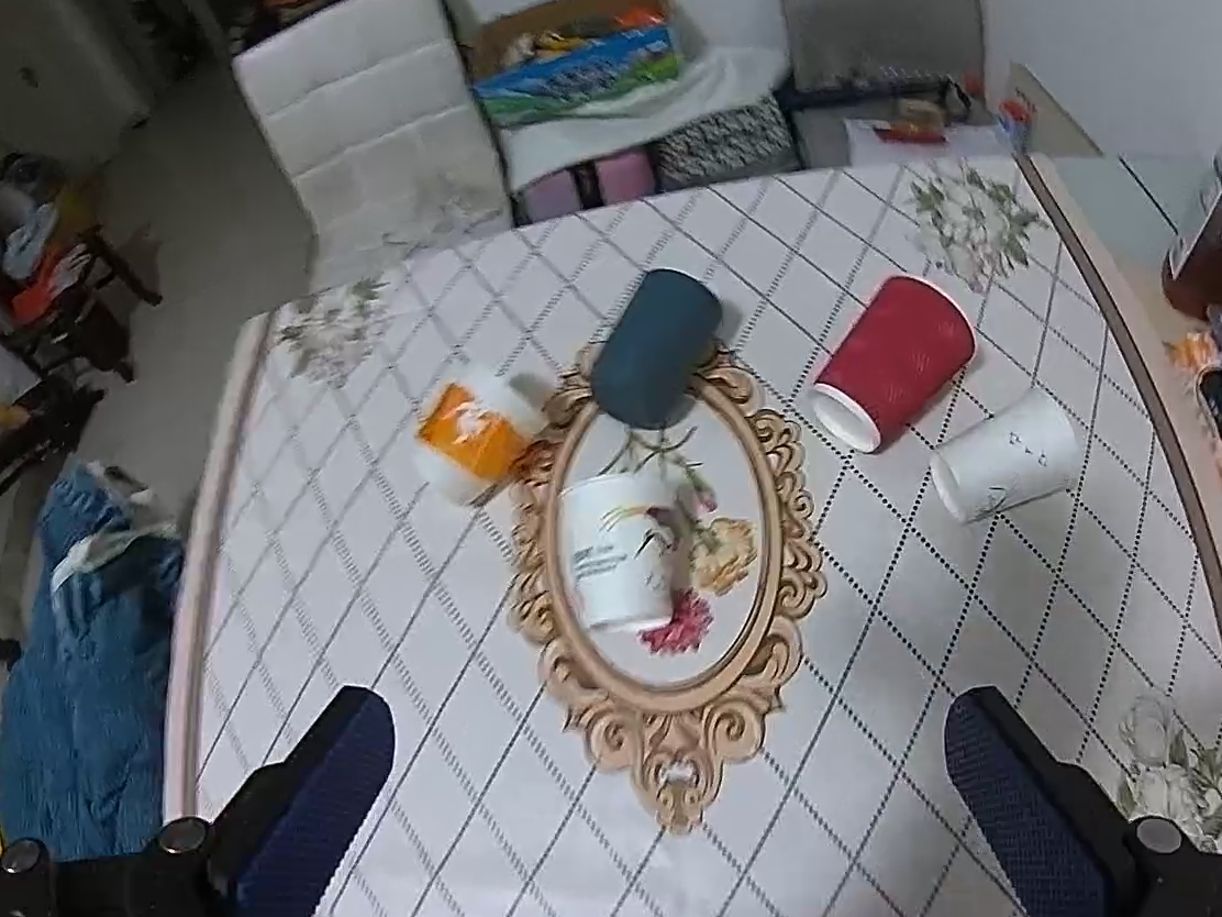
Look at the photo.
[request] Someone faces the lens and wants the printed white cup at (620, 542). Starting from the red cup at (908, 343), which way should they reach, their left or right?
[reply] Right.
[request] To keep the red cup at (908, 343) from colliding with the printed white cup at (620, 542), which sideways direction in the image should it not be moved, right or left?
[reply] Left.
